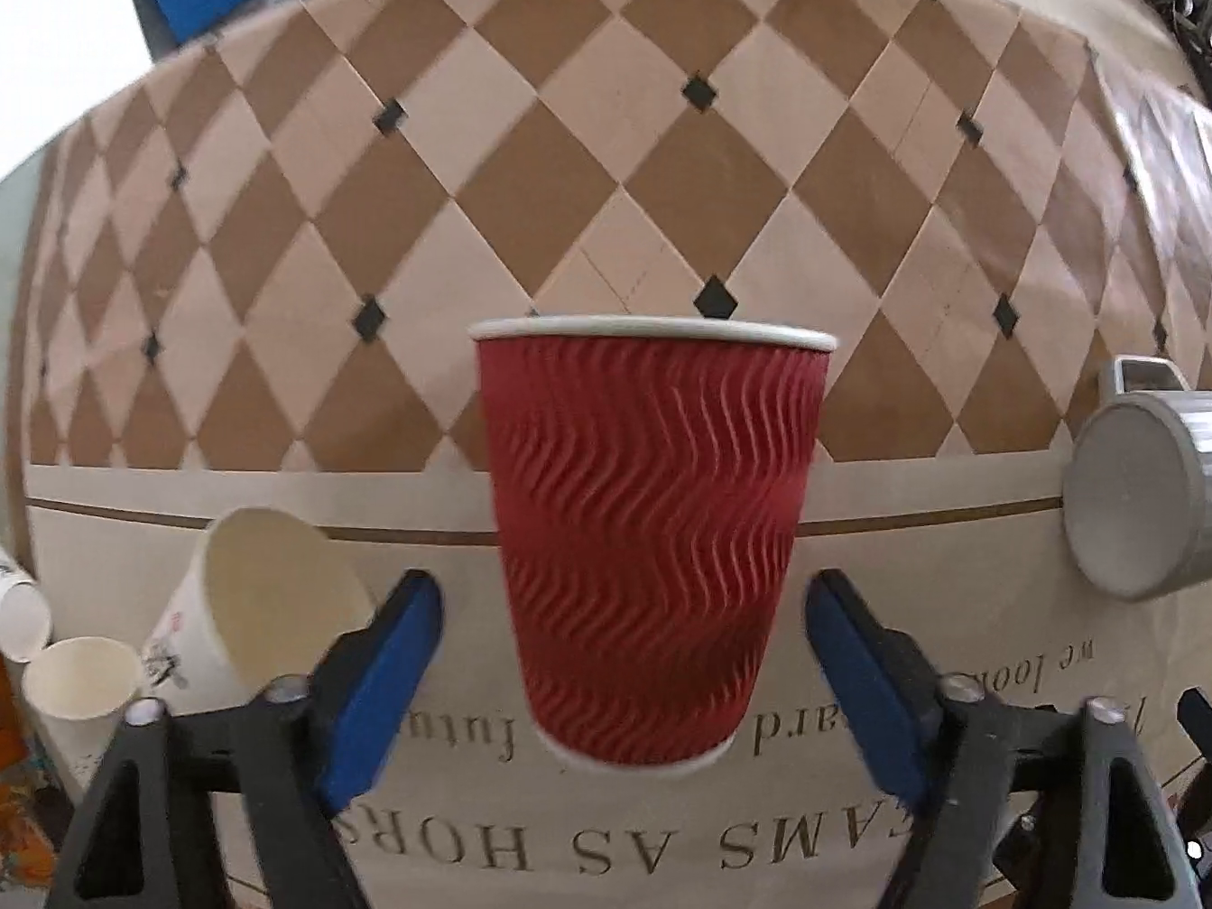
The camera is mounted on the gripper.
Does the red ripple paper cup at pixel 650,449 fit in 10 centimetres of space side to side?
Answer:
Yes
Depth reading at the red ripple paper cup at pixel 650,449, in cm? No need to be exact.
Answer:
10
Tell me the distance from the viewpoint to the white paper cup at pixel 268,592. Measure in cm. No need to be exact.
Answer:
14
